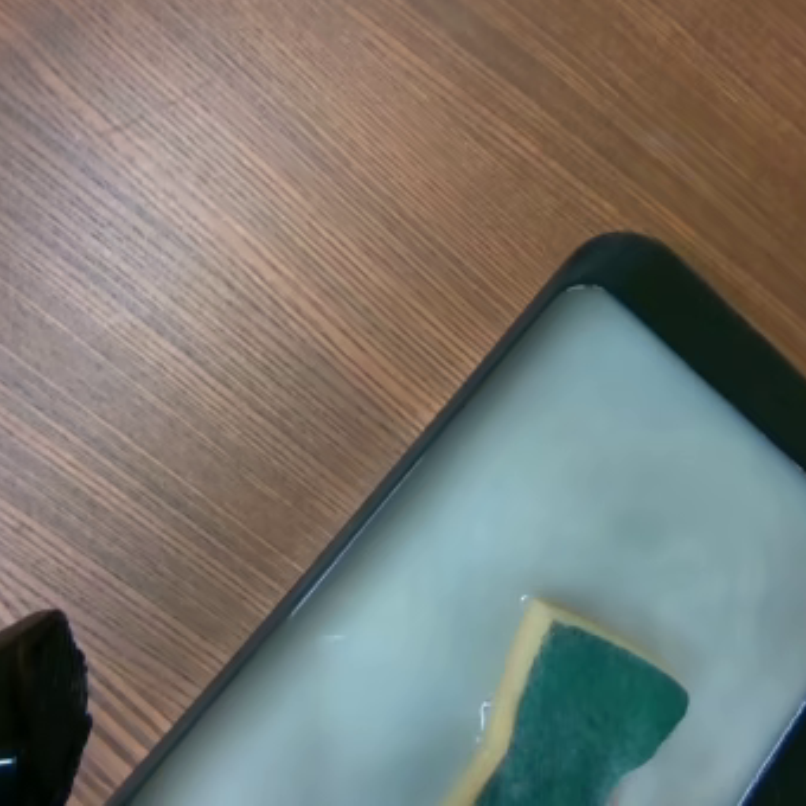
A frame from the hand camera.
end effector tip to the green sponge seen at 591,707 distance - 165 mm.
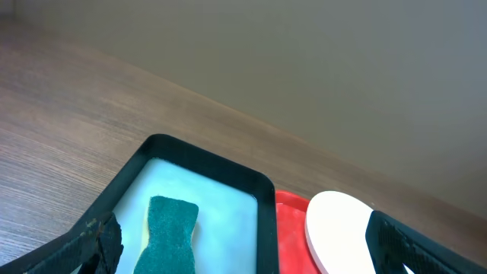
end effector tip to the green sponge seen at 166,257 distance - 162 mm.
